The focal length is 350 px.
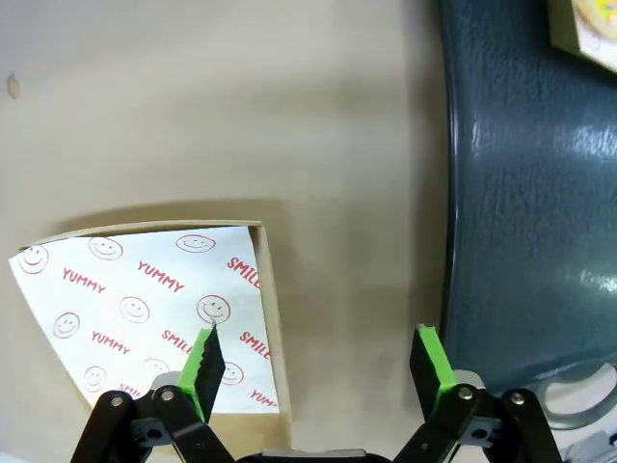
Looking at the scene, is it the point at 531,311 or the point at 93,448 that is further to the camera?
the point at 531,311

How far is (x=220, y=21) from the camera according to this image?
0.128 metres

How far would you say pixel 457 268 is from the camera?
0.540ft

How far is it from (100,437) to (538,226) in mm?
204

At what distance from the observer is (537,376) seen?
195mm

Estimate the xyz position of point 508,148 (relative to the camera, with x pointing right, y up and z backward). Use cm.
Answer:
(9.4, 4.4, -14.6)

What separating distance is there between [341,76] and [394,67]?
2.4 centimetres

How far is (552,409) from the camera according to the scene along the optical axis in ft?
0.621

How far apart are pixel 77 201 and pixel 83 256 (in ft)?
0.101

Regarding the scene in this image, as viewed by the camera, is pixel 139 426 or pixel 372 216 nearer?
pixel 139 426

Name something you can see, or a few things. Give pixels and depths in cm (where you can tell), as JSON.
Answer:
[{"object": "yellow donut", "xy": [589, 19]}, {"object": "empty box", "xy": [145, 310], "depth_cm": 17.0}]

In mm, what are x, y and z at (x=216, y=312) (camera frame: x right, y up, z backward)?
(-49, -37, -170)

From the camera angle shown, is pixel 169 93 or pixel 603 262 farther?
pixel 603 262

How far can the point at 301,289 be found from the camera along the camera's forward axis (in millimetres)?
170

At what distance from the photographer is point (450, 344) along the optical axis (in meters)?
0.180

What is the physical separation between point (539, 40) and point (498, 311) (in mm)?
147

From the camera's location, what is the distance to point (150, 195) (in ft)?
0.500

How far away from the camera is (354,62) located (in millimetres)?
136
